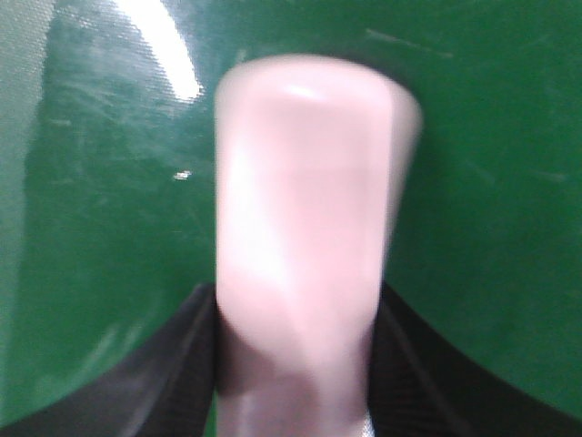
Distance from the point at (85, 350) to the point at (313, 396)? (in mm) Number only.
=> 105
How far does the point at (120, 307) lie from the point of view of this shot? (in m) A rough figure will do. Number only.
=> 0.17
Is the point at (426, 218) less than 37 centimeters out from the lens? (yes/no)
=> Yes
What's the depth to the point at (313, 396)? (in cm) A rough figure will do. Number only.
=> 11
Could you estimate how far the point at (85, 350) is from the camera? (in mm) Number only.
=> 173
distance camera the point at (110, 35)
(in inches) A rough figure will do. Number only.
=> 6
